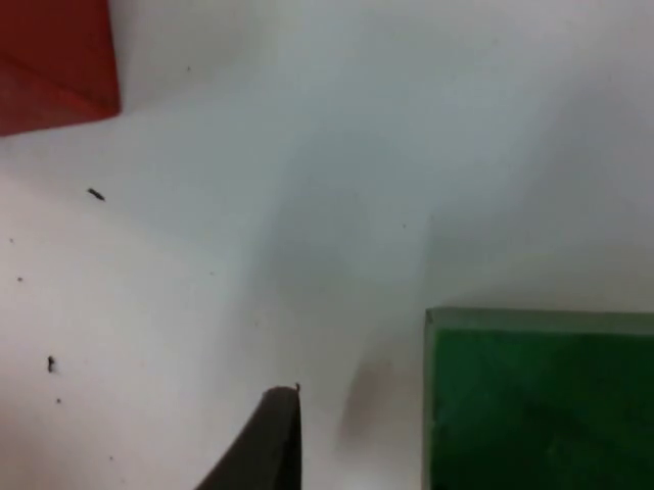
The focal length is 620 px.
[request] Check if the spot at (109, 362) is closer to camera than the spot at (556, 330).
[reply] no
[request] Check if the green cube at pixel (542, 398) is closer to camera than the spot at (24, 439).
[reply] yes
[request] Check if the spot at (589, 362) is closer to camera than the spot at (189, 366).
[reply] yes
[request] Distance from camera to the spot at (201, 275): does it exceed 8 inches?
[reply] no
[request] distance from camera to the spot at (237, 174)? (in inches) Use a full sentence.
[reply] Looking through the camera, the spot at (237, 174) is about 5.6 inches away.
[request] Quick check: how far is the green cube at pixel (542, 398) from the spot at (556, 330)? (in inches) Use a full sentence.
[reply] Going straight from the green cube at pixel (542, 398) to the spot at (556, 330) covers 0.4 inches.
